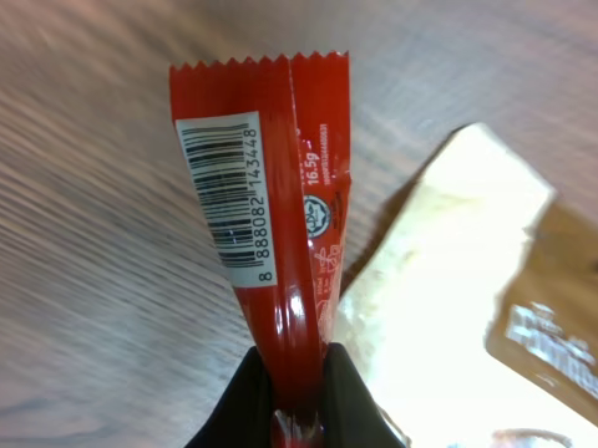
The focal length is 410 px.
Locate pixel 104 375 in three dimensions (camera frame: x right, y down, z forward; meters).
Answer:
(-0.079, 0.062, 0.161)

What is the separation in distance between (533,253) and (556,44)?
2.90 inches

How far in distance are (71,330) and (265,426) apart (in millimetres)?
123

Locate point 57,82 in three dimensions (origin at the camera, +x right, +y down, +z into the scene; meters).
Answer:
(-0.082, -0.048, 0.134)

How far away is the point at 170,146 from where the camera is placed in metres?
0.141

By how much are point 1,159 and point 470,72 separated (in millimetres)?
167

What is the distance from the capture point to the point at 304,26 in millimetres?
134

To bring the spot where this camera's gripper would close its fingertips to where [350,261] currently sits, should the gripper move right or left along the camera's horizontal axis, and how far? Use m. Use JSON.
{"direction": "right", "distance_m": 0.023}

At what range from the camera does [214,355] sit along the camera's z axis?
0.531 ft

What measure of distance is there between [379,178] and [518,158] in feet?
0.169

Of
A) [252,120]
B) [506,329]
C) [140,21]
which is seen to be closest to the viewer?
[252,120]

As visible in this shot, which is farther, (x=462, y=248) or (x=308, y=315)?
(x=462, y=248)

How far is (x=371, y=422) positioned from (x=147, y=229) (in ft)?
0.370

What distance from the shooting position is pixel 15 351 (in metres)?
0.156

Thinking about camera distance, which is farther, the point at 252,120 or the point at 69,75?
the point at 69,75

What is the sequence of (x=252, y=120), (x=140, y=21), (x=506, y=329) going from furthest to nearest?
(x=506, y=329), (x=140, y=21), (x=252, y=120)

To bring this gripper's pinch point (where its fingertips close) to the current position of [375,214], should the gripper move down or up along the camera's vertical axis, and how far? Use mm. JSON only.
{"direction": "up", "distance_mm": 37}

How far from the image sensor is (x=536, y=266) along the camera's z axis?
153mm

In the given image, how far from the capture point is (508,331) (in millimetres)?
153

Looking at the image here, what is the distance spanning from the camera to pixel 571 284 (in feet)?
0.510

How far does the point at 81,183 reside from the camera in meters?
0.142

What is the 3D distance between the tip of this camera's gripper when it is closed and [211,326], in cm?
7.1

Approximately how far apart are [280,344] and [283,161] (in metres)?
0.032

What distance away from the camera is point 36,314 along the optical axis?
153 millimetres

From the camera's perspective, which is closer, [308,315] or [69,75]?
[308,315]

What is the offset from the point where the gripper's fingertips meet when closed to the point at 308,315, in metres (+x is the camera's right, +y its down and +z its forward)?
(0.005, -0.018, -0.023)

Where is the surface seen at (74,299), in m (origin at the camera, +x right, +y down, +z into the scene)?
(-0.087, 0.029, 0.153)
